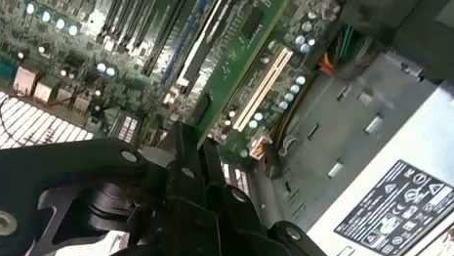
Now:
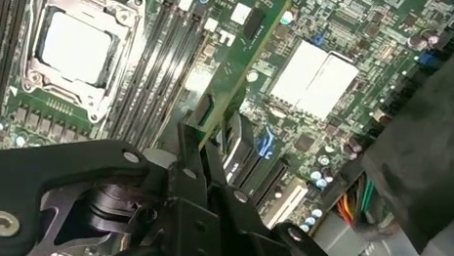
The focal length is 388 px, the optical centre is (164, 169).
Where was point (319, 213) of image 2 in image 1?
[303, 80]
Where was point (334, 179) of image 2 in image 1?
[316, 42]
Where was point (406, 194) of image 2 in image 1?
[378, 12]
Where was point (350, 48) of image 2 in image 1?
out of view
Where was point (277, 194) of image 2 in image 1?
[265, 60]
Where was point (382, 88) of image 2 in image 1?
out of view
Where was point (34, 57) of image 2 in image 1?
out of view
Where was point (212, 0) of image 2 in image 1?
out of view
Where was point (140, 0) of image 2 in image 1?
out of view
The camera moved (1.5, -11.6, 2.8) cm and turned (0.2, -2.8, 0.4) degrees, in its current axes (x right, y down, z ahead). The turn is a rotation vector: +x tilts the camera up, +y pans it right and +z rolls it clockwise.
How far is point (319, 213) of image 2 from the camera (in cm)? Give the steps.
Match in image 1: (303, 80)
Lens distortion: small
With the camera's turn undone = (303, 80) rotated by (-0.2, 2.8, -0.4) degrees = (324, 79)
Disparity in y = 79 − 213 = -134 px
Pixels from centre = 79 − 169 = -90 px
Depth = (focal length × move down − pixels from centre × move ahead) / disparity = (388 × (-11.6) − (-90) × 2.8) / (-134) = (-4500.8 − (-252)) / (-134) = -4248.8 / (-134) = 31.7 cm
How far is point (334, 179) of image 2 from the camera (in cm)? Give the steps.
Match in image 1: (316, 42)
Lens distortion: small
With the camera's turn undone = (316, 42) rotated by (-0.2, 2.8, -0.4) degrees = (337, 40)
Disparity in y = 40 − 179 = -139 px
Pixels from centre = 40 − 169 = -129 px
Depth = (focal length × move down − pixels from centre × move ahead) / disparity = (388 × (-11.6) − (-129) × 2.8) / (-139) = (-4500.8 − (-361.2)) / (-139) = -4139.6 / (-139) = 29.8 cm
